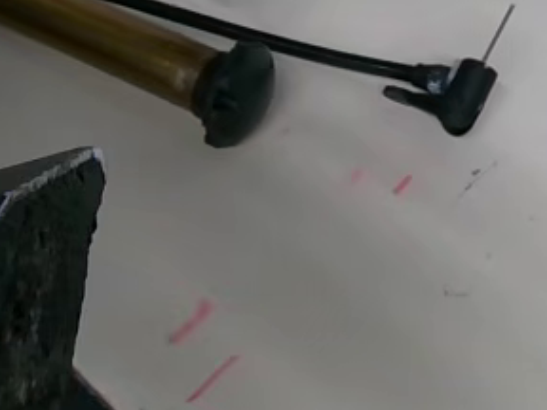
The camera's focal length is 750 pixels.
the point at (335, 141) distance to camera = 31.4 cm.
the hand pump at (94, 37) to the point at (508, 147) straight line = 18.5 cm.
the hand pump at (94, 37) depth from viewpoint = 32.2 cm.
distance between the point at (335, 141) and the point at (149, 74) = 8.4 cm.
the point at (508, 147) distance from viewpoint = 31.2 cm.
